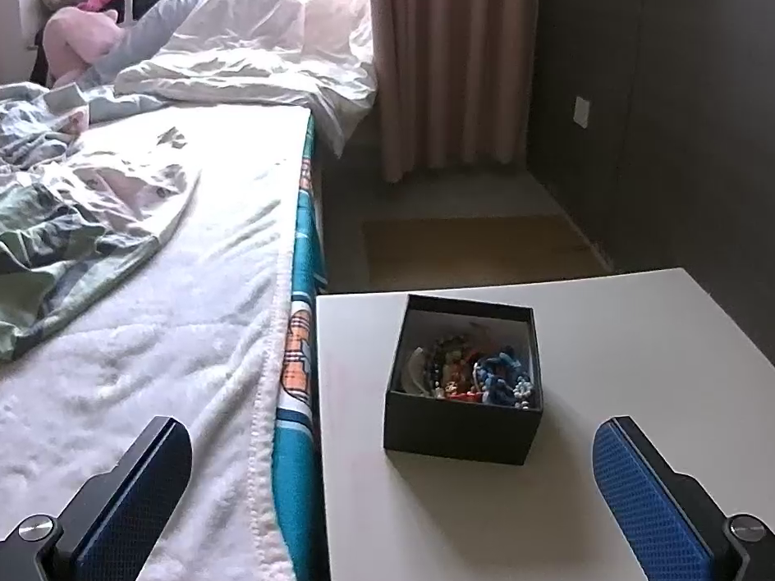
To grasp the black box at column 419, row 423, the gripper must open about 0.107 metres.
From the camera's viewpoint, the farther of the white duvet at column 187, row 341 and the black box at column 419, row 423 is the white duvet.
